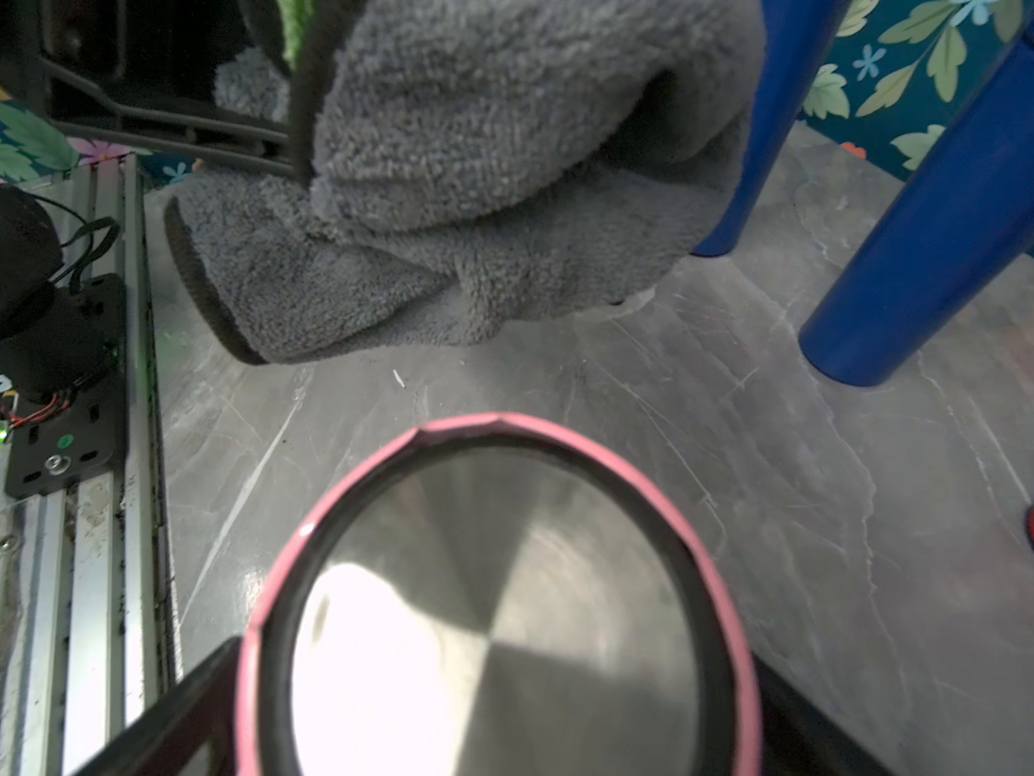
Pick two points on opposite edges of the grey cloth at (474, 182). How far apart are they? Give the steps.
True span: about 14.2 cm
Edges: (182, 182), (737, 182)
Span in the image = 737 - 182 = 555 px
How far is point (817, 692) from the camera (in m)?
0.236
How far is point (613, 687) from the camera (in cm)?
6.6
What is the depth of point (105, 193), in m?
0.523
